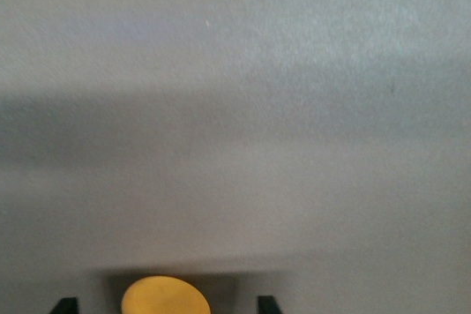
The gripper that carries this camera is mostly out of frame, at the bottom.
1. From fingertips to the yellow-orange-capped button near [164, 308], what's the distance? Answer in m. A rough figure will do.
Around 0.02 meters to the yellow-orange-capped button near [164, 308].
